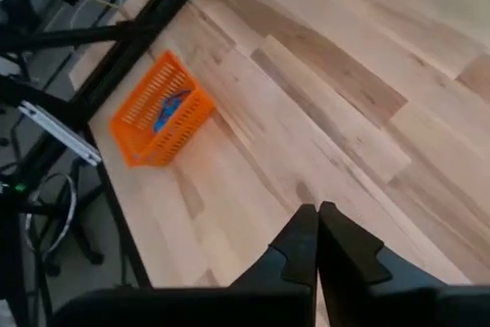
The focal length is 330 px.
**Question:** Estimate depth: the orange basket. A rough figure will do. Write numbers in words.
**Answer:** four hundred sixty-one millimetres

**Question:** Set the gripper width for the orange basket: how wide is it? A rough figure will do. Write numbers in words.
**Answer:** one hundred sixty millimetres

